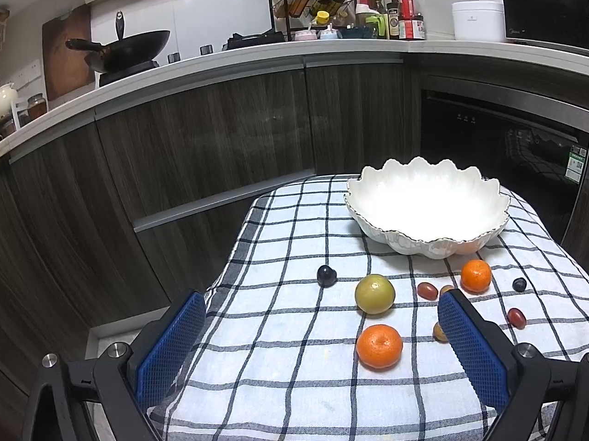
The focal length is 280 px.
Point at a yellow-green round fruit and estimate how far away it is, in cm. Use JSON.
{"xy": [374, 294], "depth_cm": 30.7}
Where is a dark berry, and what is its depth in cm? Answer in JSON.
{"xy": [327, 276], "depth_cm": 37.0}
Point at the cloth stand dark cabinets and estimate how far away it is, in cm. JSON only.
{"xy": [195, 154], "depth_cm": 69.6}
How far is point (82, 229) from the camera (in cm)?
60.5
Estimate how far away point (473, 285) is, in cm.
31.9
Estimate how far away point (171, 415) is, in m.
0.21
